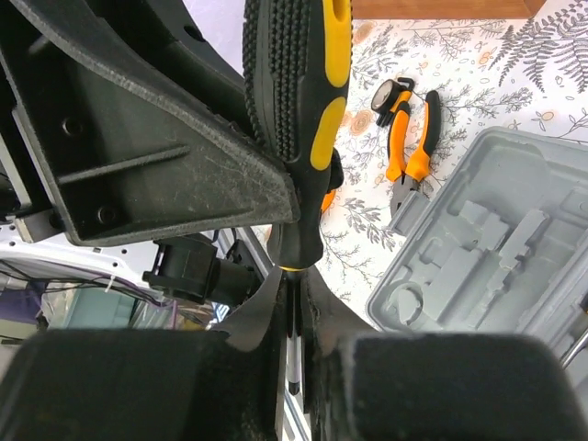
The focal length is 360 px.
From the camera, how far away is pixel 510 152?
305 millimetres

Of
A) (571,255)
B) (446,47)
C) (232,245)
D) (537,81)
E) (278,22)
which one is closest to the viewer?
(278,22)

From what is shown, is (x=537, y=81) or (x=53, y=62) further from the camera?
(x=537, y=81)

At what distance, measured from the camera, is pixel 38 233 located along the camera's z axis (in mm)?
117

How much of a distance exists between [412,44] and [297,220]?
1.495ft

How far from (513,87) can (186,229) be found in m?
0.34

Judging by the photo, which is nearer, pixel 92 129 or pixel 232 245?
pixel 92 129

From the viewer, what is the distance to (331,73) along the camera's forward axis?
0.262 ft

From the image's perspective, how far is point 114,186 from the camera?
0.12 metres

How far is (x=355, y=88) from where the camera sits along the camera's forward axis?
0.52 metres

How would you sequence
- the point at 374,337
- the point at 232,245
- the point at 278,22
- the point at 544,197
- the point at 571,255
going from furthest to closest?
the point at 232,245, the point at 544,197, the point at 571,255, the point at 278,22, the point at 374,337

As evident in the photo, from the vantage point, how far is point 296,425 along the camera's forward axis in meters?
0.38

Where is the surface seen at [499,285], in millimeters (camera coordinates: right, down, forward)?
(149, 45, 263)

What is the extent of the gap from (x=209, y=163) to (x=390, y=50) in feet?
1.56

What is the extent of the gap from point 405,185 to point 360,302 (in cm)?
12.9

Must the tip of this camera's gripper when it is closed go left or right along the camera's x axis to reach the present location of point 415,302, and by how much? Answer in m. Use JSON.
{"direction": "right", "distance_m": 0.103}

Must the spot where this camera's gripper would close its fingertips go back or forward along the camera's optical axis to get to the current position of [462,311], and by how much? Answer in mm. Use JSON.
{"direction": "forward", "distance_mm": 133}

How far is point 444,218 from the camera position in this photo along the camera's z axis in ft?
1.06

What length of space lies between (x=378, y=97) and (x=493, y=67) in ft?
0.45

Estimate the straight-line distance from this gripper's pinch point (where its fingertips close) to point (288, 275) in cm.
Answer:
3.0

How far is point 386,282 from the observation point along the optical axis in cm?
33.4

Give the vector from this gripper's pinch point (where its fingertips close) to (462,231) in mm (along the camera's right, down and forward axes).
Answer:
(141, -12, 154)

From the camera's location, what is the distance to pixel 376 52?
0.51 m

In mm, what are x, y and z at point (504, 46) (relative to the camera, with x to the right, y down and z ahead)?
(205, -176, 350)

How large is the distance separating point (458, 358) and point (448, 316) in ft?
0.93

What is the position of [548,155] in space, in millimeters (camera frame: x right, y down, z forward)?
(187, -51, 265)

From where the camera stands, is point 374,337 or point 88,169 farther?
point 88,169
